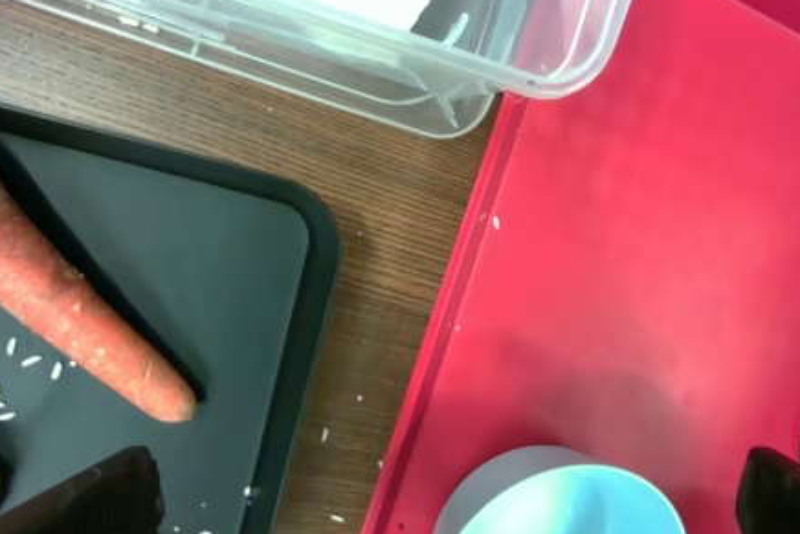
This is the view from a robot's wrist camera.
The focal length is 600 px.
| L/R of the black tray seen at <199, 239> w.r.t. gripper | left |
| forward gap from the fingertips along the gripper's pointing direction to the black tray seen at <199, 239> (cm) | 15.0 |
